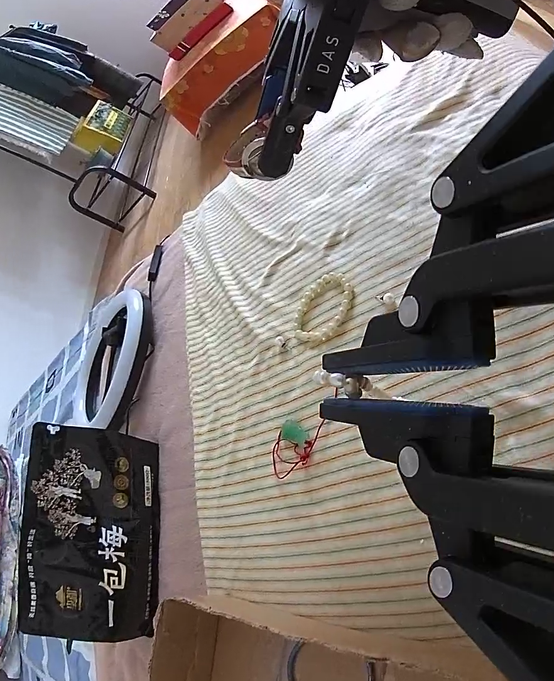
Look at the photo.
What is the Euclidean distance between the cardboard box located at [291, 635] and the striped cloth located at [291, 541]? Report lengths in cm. Just about 9.6 cm.
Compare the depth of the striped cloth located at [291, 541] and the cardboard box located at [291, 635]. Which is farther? The striped cloth is the farther one.
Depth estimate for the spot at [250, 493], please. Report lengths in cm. Roughly 30.4 cm from the viewpoint.
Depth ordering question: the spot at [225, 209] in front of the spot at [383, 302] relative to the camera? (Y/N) N
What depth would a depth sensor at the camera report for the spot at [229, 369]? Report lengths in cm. 38.0 cm, roughly.
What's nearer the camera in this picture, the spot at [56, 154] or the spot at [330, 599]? The spot at [330, 599] is closer.
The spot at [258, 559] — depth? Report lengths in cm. About 27.1 cm from the camera.
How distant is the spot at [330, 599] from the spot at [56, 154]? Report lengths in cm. Approximately 210.4 cm.
